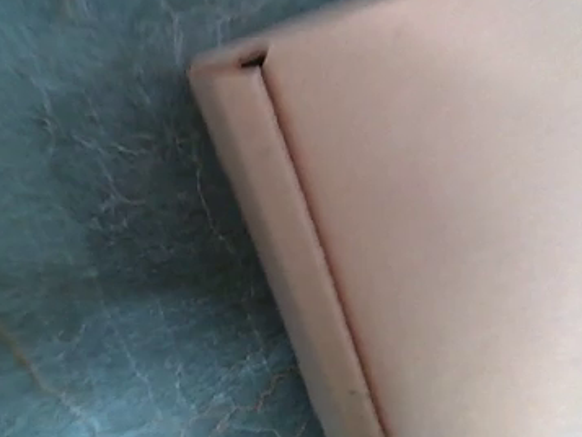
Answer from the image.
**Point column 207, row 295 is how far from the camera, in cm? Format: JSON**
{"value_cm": 12.3}

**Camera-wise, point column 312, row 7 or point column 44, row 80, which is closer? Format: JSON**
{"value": "point column 44, row 80"}

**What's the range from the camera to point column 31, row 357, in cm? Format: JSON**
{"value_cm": 10.0}

